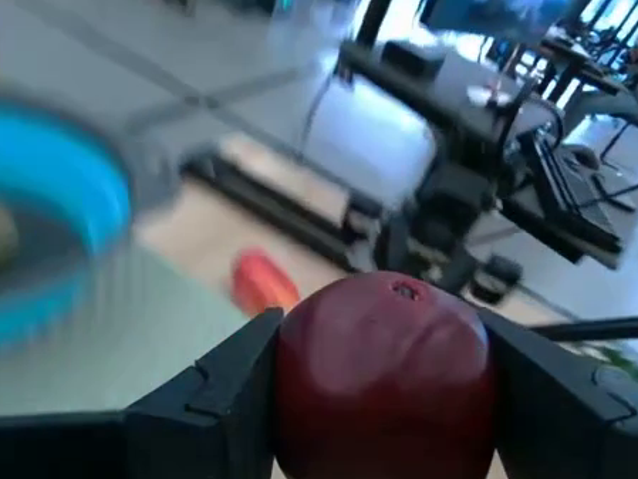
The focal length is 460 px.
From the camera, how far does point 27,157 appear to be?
12.72 inches

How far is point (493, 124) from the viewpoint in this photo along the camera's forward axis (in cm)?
96.5

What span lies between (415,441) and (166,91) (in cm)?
300.7

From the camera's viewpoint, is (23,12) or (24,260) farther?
(23,12)

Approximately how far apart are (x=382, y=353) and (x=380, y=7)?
113.0 centimetres

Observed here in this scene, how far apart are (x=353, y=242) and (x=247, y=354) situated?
1.377 feet

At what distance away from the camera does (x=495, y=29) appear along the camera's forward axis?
104.9 centimetres

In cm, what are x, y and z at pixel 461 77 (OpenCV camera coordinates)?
(36.7, -41.7, 117.2)

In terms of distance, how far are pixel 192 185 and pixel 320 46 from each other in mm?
4111

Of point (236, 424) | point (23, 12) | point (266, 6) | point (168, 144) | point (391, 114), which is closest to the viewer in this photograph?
point (236, 424)

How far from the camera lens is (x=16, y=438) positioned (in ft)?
0.119

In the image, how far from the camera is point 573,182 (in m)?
1.012

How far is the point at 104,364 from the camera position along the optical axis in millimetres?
278

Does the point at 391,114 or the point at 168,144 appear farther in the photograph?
the point at 391,114

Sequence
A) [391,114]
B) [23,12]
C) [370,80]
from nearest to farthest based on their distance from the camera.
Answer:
[370,80]
[23,12]
[391,114]

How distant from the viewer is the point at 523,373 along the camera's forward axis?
8.1 cm

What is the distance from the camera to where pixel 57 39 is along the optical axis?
9.262 feet

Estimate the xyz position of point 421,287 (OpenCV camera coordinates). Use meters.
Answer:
(0.020, 0.010, 0.090)

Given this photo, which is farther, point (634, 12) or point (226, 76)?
point (634, 12)

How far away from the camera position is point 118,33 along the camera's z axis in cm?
317.2

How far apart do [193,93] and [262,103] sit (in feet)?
1.489

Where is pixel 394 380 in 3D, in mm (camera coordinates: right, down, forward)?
(13, 24, 76)

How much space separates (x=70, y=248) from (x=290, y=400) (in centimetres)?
29.2
